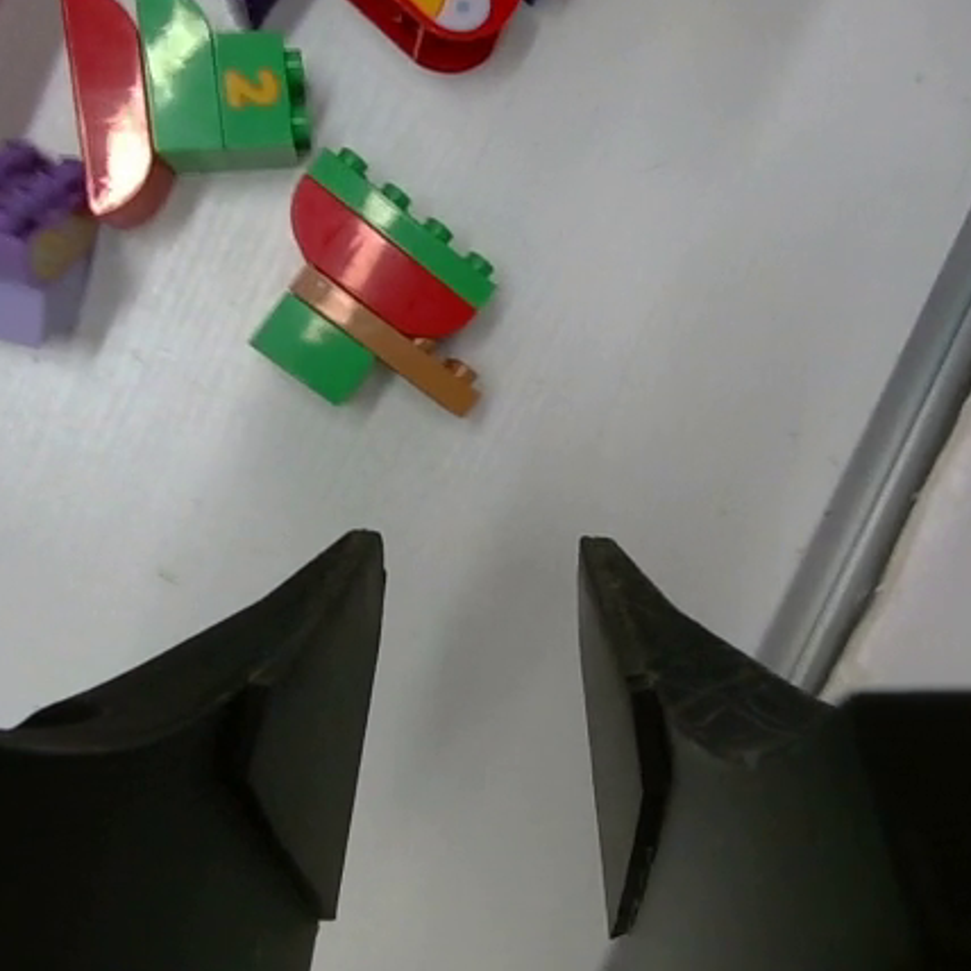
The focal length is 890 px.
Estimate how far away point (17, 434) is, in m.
0.277
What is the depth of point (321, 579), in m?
0.120
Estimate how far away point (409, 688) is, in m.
0.308
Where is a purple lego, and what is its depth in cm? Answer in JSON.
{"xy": [5, 218], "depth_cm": 22.0}
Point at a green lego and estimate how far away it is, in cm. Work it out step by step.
Location: (382, 207)
Edges: (320, 155), (494, 294)
Size in the image = sqrt((494 - 320)^2 + (294 - 155)^2) = 223 px
Actual size: about 6.4 cm
Distance from the camera = focal length * actual size / size in the image = 890 * 6.4 / 223 = 25.5 cm
